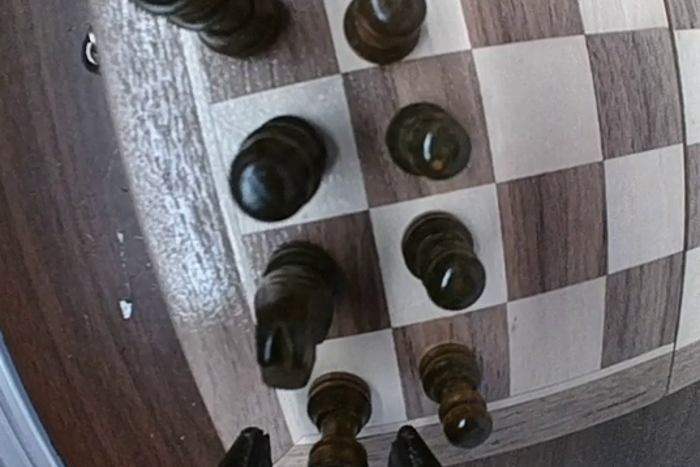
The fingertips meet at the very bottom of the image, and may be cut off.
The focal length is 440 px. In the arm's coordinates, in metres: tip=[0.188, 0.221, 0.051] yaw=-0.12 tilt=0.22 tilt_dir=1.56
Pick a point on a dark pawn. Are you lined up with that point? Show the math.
Dark pawn: at (383, 20)
Going straight down, the gripper lands at: (329, 446)
Error right in the picture: about 0.011 m
Error up in the picture: about 0.088 m
Picture right, in the arm's axes = (cos(yaw), sin(yaw)) = (cos(-0.12), sin(-0.12)) = (0.993, -0.120)
Picture up, in the arm's axes = (-sin(yaw), cos(yaw)) = (0.120, 0.993)
Move = error right * picture right + error up * picture up = 0.011 * (0.993, -0.120) + 0.088 * (0.120, 0.993) = (0.021, 0.086) m
Target = tip + move = (0.188, 0.221) + (0.021, 0.086) = (0.209, 0.307) m
Length of the move = sqrt(0.021^2 + 0.086^2) = 0.089 m
Lined up (within 0.02 m)? 0.089 >= 0.02, so no
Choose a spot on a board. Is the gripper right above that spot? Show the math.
Board: at (574, 46)
Going straight down, the gripper lands at: (329, 446)
Error right in the picture: about 0.059 m
Error up in the picture: about 0.091 m
Picture right, in the arm's axes = (cos(yaw), sin(yaw)) = (cos(-0.12), sin(-0.12)) = (0.993, -0.120)
Picture up, in the arm's axes = (-sin(yaw), cos(yaw)) = (0.120, 0.993)
Move = error right * picture right + error up * picture up = 0.059 * (0.993, -0.120) + 0.091 * (0.120, 0.993) = (0.070, 0.083) m
Target = tip + move = (0.188, 0.221) + (0.070, 0.083) = (0.258, 0.304) m
Length of the move = sqrt(0.070^2 + 0.083^2) = 0.109 m
Lined up (within 0.02 m)? 0.109 >= 0.02, so no
